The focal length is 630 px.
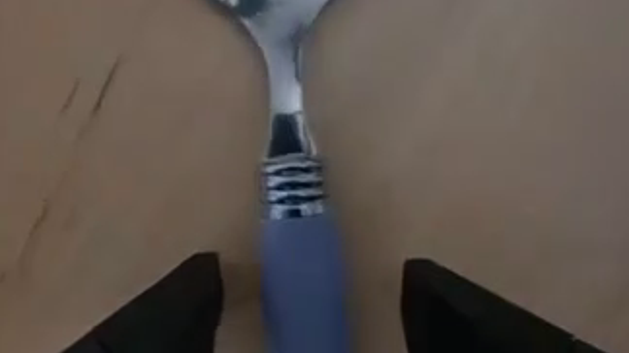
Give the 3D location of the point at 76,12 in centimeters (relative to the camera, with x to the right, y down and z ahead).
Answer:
(-4.1, -2.8, 10.5)

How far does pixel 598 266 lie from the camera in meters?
0.121

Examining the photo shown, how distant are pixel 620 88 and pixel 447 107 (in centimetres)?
3.2

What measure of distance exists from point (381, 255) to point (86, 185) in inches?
2.12

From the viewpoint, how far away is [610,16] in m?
0.118

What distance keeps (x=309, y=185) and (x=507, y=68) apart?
0.138 feet

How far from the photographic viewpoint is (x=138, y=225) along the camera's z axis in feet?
0.355

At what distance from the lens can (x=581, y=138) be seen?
119 mm

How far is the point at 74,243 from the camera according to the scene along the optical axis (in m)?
0.107

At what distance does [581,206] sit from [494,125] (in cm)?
2.3

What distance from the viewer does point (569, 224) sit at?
0.391ft

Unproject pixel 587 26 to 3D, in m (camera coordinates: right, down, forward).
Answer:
(0.049, -0.027, 0.117)

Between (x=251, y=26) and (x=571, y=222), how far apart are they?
0.068 m

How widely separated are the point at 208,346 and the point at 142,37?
0.174 feet

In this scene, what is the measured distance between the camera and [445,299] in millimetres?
90

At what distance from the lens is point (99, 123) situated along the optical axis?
0.106 metres

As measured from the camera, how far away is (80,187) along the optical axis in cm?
10.6

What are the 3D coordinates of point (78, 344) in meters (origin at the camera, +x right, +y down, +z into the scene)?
(-0.027, 0.019, 0.070)
